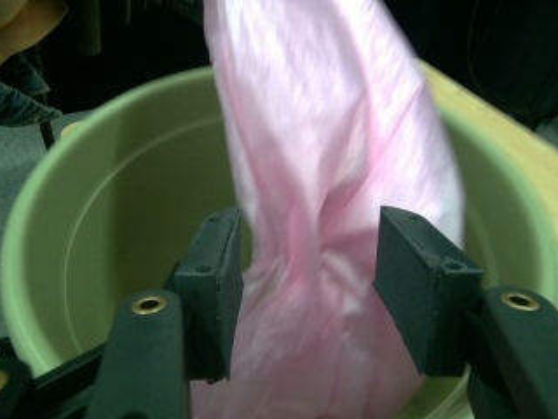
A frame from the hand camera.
Who is nearer to the camera, the hanging bag at column 328, row 217 or the bin at column 84, row 227? Answer in a sentence.
=> The hanging bag is nearer the lens.
What depth would a depth sensor at the camera report for pixel column 530, row 137? No need to be exact. Tell me briefly.
=> Approximately 21 inches.
Depth to pixel column 459, row 278, please. No need to be exact. Answer in a sentence.
=> It's 3 inches away.
Depth estimate for pixel column 454, row 297, please. No need to be exact. Answer in a sentence.
=> I'd say 3 inches.
For this image, determine the depth of pixel column 471, row 56. No need to be exact. Answer in a sentence.
=> Its depth is about 61 inches.
Tell me the distance between the bin at column 84, row 227 and pixel column 459, row 278. No need to be exact. Answer in a sentence.
=> I get 7 inches.
What's the camera depth reading for pixel column 553, row 255? No need to be exact. Tell me briefly.
=> About 6 inches from the camera.
